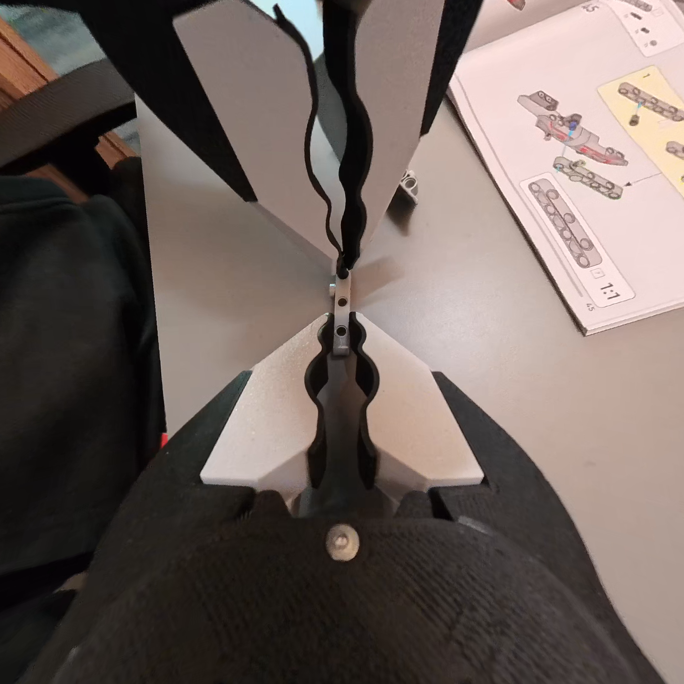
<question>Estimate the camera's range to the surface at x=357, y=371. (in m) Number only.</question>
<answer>0.109</answer>
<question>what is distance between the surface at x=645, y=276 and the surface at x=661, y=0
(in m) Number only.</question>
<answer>0.177</answer>
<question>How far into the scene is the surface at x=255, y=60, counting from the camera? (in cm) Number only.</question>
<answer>6.4</answer>
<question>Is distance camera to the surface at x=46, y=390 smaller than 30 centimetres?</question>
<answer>Yes.</answer>
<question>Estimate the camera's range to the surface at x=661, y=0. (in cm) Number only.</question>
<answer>16.6</answer>
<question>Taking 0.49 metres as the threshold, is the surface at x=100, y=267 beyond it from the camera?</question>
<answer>No.</answer>
